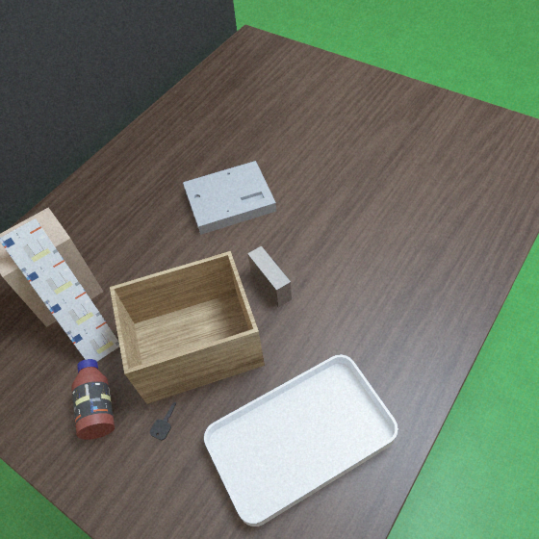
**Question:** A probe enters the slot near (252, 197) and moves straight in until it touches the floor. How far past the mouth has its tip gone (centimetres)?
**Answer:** 0.9

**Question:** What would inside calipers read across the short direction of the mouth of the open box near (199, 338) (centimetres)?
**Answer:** 13.7

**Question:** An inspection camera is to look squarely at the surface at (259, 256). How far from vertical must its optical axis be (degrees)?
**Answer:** 1

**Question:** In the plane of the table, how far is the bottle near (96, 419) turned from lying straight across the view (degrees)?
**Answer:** 72

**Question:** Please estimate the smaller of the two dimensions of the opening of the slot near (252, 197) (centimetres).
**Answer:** 1.9

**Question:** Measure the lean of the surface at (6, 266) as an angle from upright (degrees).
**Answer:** 90

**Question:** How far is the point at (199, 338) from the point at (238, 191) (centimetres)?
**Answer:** 30.8

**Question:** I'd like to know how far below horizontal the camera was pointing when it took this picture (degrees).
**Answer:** 55

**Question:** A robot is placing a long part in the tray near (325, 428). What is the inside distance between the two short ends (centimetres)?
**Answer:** 24.1

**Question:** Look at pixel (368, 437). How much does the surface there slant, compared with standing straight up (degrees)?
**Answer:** 90

